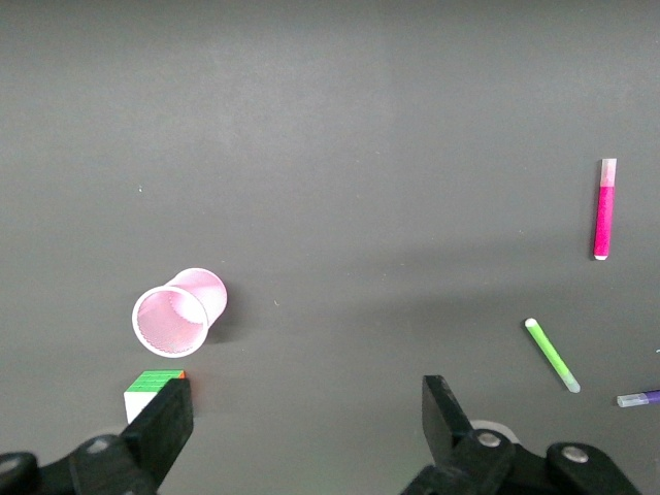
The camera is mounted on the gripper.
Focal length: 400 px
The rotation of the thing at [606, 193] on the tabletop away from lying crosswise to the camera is 88°.
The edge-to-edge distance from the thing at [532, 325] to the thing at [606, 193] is 0.114 m.
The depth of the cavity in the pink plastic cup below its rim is 0.088 m.
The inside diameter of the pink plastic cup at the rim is 0.080 m.
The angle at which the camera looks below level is 78°.
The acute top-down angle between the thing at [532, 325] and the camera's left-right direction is 53°.
